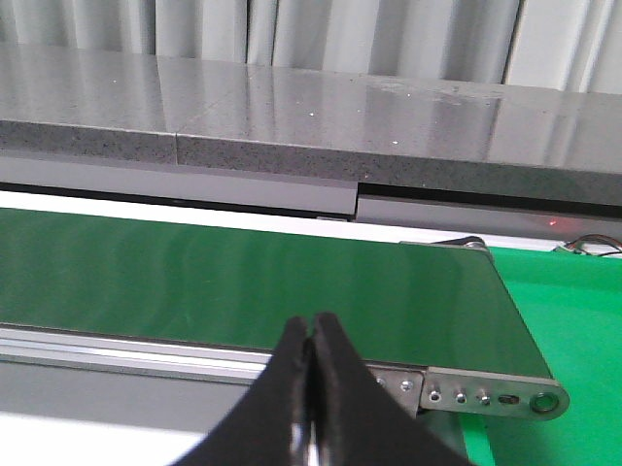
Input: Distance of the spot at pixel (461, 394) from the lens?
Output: about 27.5 cm
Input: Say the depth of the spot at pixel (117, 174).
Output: about 60.2 cm
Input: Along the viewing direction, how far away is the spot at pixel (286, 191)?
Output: about 59.9 cm
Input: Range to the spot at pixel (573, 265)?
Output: about 48.8 cm
